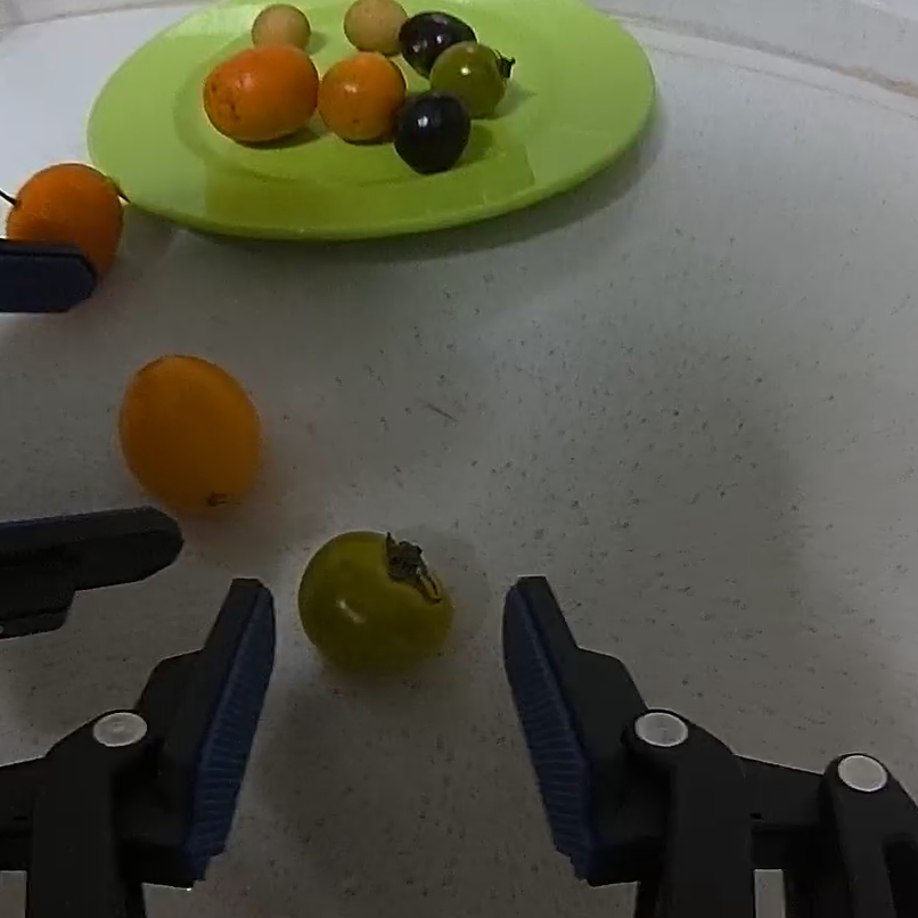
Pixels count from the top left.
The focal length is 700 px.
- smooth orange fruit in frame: YES
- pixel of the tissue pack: no tissue pack in this image
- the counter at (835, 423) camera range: 0.162 m
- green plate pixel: (584, 126)
